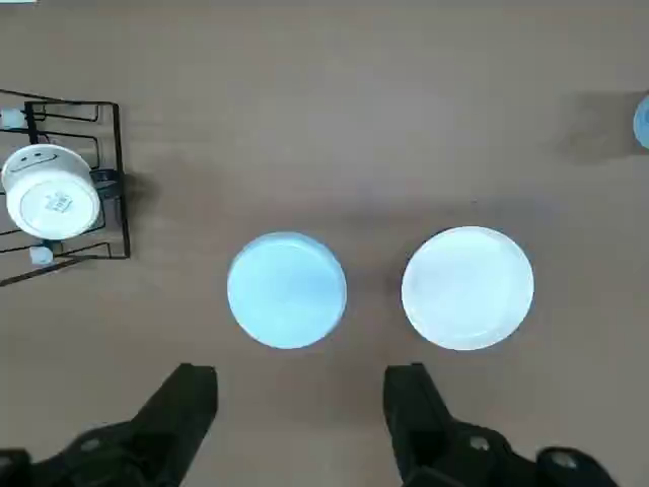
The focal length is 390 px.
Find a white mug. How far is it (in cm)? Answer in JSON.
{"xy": [54, 191], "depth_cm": 43.3}
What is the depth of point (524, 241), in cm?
55.6
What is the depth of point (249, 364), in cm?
62.6
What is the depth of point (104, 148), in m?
0.570
